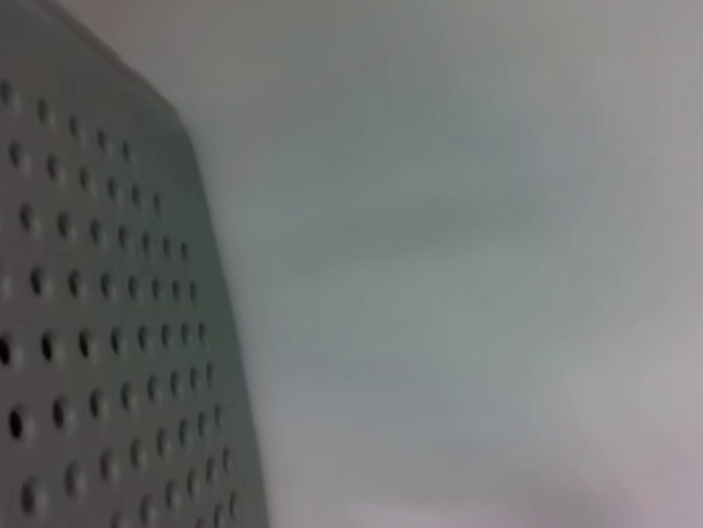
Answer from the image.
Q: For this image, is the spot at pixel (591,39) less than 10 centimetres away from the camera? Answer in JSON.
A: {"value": false}
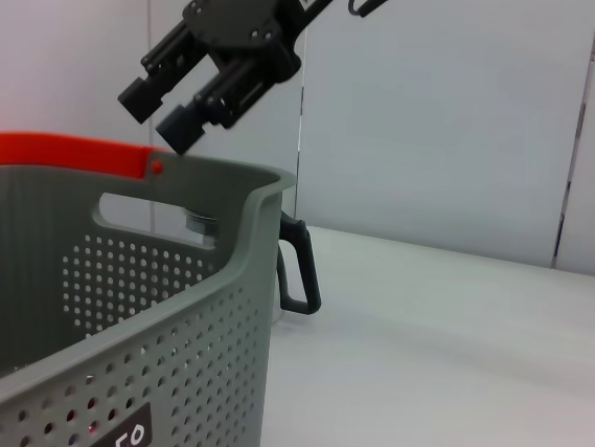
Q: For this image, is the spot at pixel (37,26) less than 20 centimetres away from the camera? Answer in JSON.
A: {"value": false}
